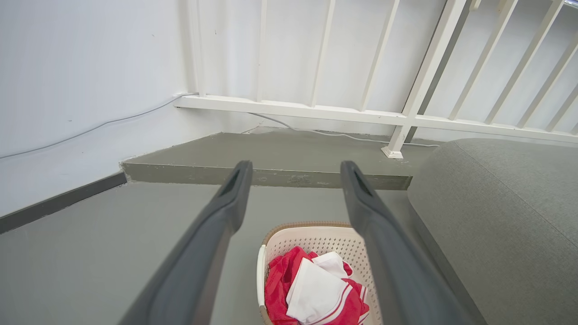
Input: Which is nearer to the camera, would you say: pixel (505,51) or pixel (268,237)?
Output: pixel (268,237)
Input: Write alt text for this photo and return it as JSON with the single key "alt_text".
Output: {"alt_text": "Two gray gripper fingers above a light-colored basket of red and white fabric on a gray floor, with a white railing behind."}
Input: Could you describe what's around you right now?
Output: My two gray gripper fingers are pointing toward a light-colored, perforated basket holding red and white fabric on a gray floor. Behind it are a low raised ledge and a white railing, with a white wall and a thin cable to the left. A large gray object with a rounded edge is on the right.
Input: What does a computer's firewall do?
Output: Filters network traffic to block unwanted connections.
Input: What depth would a depth sensor at the camera report for the laundry basket @ (316,235) (inches)? Digits only.
Output: 20.6
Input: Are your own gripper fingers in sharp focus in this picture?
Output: No, they're blurry.
Input: Does the white railing @ (316,108) fall at a range of less than 20 inches from the camera?
Output: no
Input: Could you work out the distance between the white railing @ (316,108) and the laundry basket @ (316,235) (inches)? Digits only.
Output: 18.3
